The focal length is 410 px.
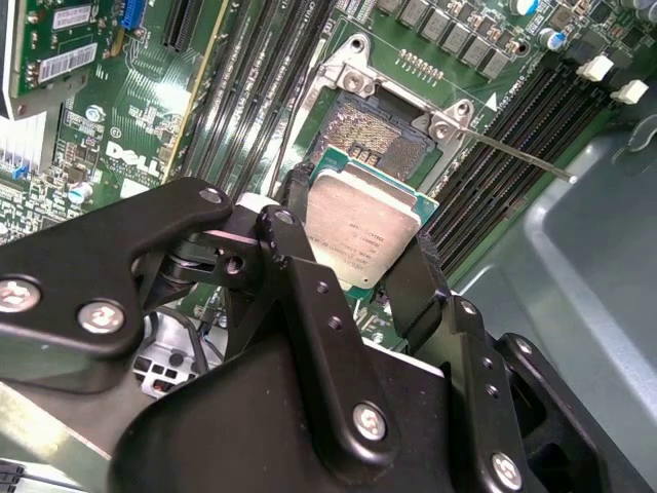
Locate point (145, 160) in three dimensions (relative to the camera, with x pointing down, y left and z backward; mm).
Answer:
(-41, 90, -201)

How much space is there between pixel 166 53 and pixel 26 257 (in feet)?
0.456

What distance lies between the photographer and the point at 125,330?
0.205 feet

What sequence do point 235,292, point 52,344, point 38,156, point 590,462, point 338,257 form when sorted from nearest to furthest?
point 52,344
point 590,462
point 235,292
point 338,257
point 38,156

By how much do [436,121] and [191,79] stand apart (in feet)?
0.364

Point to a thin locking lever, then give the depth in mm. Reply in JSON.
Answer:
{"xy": [525, 157], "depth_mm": 143}

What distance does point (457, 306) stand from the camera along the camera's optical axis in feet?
0.396

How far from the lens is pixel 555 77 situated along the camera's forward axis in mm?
174

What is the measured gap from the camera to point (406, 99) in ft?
0.574

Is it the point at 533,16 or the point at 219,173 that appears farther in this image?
the point at 219,173

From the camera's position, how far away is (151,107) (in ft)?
0.611

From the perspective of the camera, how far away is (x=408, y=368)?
0.299 feet

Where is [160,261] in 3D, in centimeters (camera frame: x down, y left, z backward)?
(0.4, 3.9, -9.5)

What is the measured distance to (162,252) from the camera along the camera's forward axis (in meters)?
0.092

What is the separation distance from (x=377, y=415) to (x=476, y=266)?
185mm

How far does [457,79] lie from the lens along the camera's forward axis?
6.97 inches

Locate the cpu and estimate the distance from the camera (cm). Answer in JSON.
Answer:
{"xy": [359, 216], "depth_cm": 14.6}

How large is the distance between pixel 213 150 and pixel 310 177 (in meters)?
0.072

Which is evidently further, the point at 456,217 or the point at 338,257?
the point at 456,217
